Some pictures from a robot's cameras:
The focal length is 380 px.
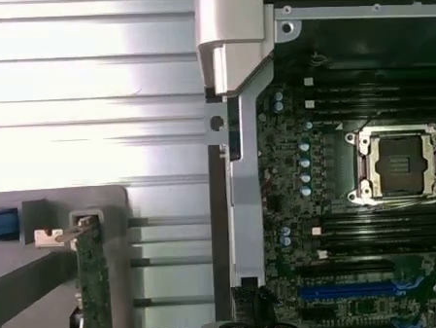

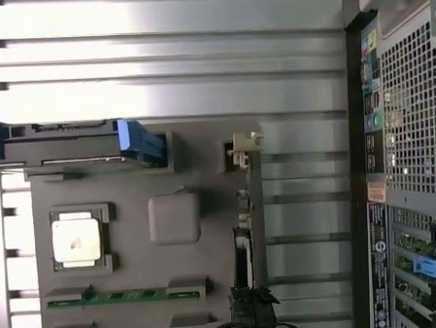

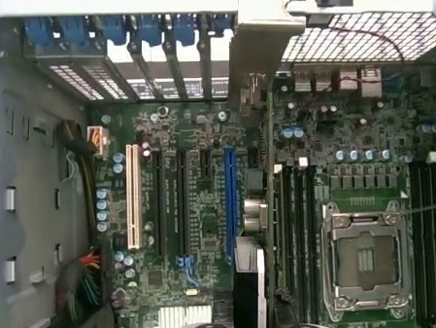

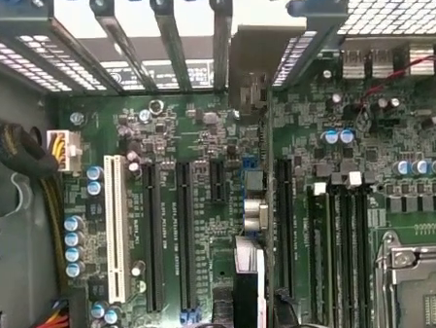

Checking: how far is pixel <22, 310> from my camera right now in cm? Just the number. 19.9
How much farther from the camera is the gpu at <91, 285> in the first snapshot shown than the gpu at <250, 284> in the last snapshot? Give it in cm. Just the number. 18.4
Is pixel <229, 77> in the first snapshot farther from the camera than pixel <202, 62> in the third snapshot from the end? no
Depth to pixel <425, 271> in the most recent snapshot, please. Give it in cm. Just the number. 23.4
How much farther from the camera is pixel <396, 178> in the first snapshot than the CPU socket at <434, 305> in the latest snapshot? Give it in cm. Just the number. 12.2
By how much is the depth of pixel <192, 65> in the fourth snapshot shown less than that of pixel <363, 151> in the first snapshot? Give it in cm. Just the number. 16.2
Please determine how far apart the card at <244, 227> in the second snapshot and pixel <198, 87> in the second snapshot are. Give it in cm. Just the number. 15.2
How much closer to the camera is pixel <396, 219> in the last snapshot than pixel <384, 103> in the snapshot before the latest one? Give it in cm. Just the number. 10.3
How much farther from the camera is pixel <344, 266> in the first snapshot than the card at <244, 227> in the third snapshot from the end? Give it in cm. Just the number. 5.6
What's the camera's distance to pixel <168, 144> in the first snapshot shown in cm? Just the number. 38.3
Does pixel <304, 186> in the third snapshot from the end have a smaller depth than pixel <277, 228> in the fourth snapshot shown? no
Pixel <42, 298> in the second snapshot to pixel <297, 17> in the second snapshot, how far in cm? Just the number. 36.6
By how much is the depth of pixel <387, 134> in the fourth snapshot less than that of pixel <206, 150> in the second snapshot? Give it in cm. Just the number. 12.8
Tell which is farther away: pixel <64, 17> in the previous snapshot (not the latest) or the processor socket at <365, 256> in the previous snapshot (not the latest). processor socket at <365, 256> in the previous snapshot (not the latest)
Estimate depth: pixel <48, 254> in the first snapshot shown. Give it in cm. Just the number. 35.9
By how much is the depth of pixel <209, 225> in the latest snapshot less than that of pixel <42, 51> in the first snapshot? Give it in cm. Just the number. 14.9
